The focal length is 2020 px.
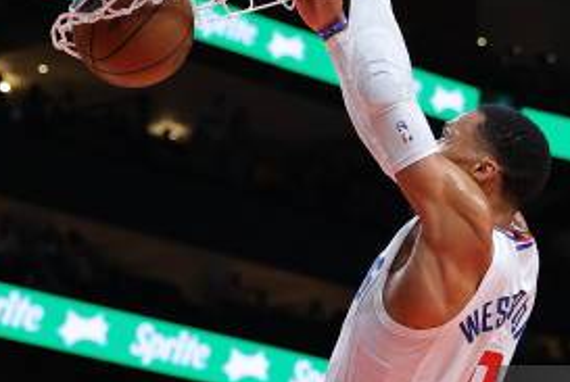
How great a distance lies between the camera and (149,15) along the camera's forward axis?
6.03 m

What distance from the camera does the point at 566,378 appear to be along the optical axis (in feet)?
86.9

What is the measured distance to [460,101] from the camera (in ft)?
88.3

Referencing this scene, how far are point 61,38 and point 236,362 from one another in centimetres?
1692

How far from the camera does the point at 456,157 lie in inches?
209

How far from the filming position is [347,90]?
5.14 metres

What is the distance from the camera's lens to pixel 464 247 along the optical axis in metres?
4.98

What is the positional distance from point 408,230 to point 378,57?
46 cm

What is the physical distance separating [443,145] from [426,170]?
40 cm

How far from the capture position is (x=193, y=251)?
27157 millimetres

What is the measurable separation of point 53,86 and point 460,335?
22.4 m

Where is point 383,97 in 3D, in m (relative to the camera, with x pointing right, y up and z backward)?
(0.24, 0.23, -5.01)

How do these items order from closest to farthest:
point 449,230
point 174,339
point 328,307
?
point 449,230
point 174,339
point 328,307

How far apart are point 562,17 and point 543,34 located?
641 millimetres

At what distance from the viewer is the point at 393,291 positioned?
16.7ft

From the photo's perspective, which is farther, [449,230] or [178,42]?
[178,42]

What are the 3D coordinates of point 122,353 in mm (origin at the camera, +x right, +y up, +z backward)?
(-1746, -1747, -21736)

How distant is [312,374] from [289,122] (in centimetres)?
620

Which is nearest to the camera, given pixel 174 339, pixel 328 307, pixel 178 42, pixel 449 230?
pixel 449 230

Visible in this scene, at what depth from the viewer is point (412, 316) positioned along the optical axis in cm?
506

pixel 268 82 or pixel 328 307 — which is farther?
pixel 328 307

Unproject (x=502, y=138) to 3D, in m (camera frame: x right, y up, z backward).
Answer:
(0.57, 0.14, -5.32)
